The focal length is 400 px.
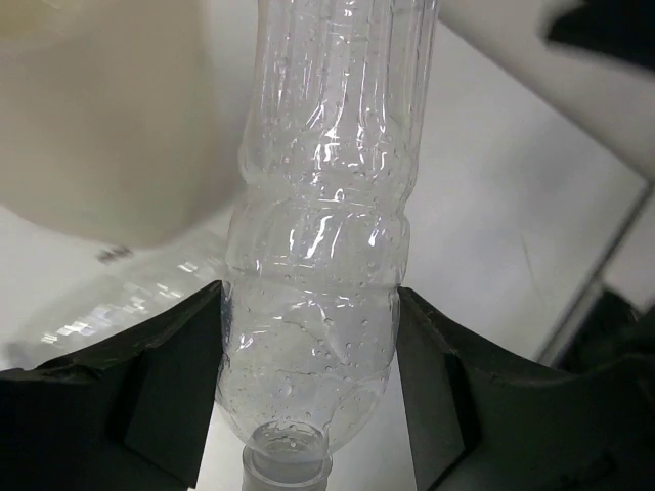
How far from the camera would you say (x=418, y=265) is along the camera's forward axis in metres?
0.439

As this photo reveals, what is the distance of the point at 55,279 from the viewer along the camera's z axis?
0.377 m

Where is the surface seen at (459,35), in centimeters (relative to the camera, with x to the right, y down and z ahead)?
(19.4, -31.6, 58.9)

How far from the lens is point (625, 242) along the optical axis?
1.613 feet

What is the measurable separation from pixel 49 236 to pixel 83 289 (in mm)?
67

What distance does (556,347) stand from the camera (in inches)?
16.76

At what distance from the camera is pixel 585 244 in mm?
483

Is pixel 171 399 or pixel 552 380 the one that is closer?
pixel 552 380

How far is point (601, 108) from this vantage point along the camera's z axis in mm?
535

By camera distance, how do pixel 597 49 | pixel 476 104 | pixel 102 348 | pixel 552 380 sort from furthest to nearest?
pixel 476 104
pixel 597 49
pixel 102 348
pixel 552 380

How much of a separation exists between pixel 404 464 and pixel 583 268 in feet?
1.014

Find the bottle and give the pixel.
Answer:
(318, 235)

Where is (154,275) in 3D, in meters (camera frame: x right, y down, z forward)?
(-0.170, 0.026, 0.393)

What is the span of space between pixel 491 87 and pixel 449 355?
0.573m

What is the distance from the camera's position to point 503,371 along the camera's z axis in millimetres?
71

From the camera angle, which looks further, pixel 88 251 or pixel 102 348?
pixel 88 251

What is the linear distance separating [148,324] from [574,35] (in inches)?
7.28

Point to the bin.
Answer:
(93, 114)

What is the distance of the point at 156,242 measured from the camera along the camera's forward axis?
0.405 metres
